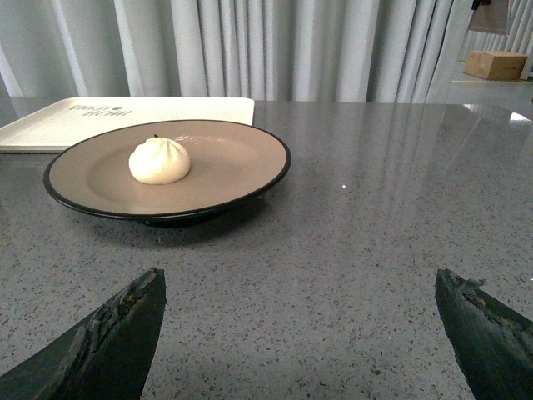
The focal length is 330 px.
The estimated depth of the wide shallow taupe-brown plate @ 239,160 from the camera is 366 millimetres.
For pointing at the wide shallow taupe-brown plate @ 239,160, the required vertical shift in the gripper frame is down.
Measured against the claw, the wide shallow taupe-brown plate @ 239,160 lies left.
